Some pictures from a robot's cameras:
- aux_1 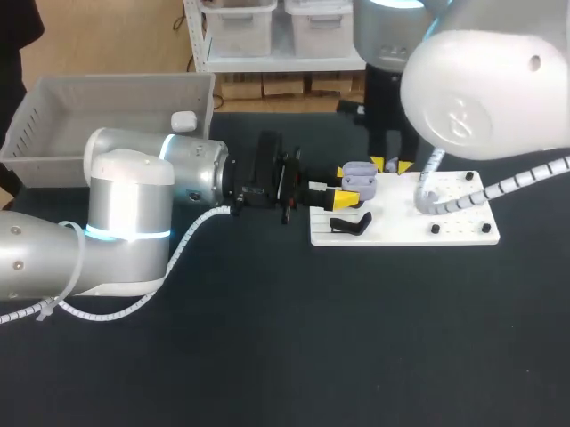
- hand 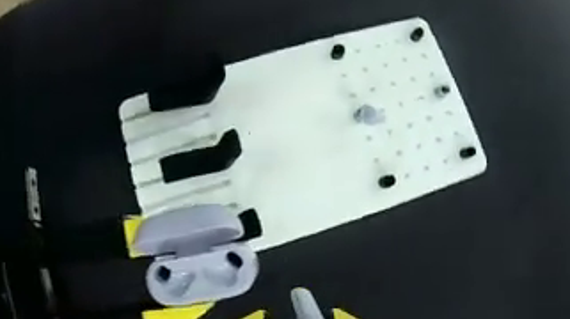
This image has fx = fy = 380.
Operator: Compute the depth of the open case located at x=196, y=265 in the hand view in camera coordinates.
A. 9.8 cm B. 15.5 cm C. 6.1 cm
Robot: B
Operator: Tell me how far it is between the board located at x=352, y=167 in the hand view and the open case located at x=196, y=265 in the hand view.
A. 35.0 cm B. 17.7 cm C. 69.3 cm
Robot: B
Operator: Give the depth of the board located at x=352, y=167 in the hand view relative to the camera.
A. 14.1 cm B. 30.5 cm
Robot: B
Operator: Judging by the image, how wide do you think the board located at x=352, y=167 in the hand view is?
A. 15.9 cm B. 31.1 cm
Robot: A
